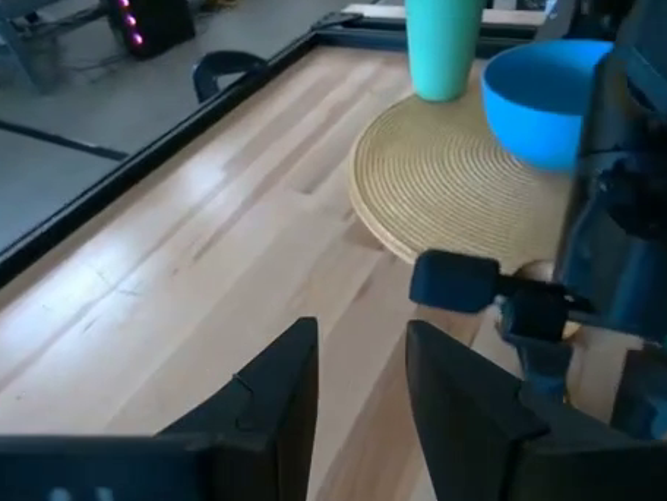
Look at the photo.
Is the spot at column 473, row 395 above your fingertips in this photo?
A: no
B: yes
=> A
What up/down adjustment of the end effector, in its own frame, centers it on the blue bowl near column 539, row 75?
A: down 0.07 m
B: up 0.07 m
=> B
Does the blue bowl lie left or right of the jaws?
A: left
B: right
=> B
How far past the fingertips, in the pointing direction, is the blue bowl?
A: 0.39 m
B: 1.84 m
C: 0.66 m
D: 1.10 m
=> A
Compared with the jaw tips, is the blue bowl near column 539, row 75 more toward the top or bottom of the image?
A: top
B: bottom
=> A
